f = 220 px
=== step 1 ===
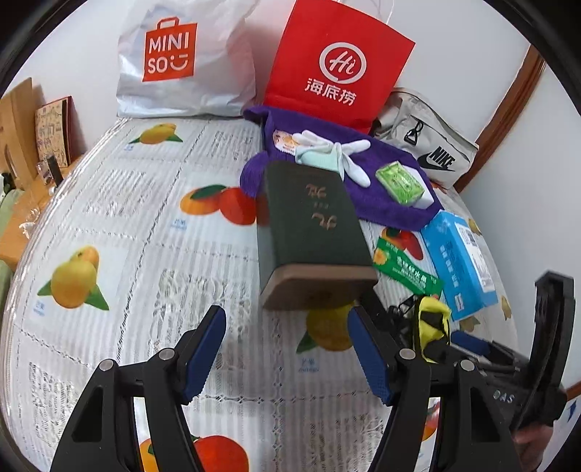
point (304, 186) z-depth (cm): 18.0
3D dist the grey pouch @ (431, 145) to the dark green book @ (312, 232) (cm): 45.7
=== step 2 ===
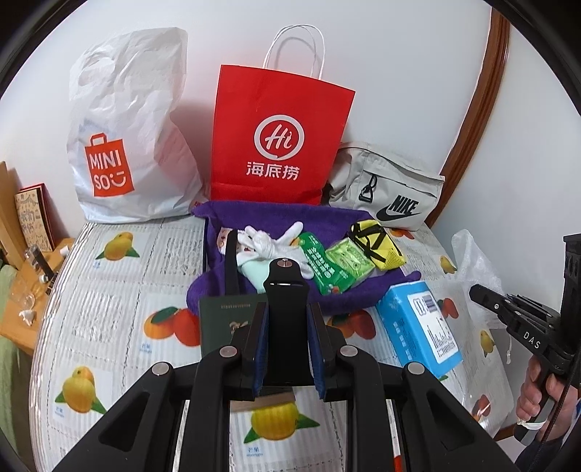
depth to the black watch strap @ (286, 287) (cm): 12.7
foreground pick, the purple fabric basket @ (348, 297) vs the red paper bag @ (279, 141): purple fabric basket
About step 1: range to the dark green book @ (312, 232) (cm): 15.5
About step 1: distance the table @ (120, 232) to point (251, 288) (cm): 13.9
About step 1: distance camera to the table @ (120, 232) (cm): 16.9
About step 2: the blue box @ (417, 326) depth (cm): 25.6
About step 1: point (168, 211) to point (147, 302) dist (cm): 9.7
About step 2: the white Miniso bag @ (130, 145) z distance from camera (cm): 21.8
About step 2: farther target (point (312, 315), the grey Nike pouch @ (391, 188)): grey Nike pouch @ (391, 188)
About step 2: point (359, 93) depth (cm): 40.0
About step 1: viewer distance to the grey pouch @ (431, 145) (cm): 39.0
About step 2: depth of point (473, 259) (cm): 16.8
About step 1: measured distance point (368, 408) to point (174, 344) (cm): 17.0
